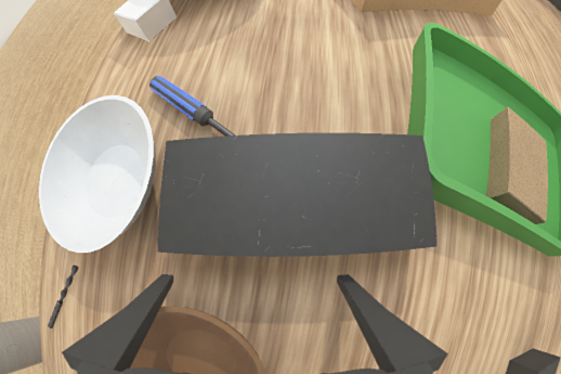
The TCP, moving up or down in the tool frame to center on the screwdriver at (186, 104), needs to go 9.9cm up.
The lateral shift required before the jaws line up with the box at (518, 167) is 18.9cm right.
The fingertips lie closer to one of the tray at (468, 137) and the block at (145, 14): the tray.
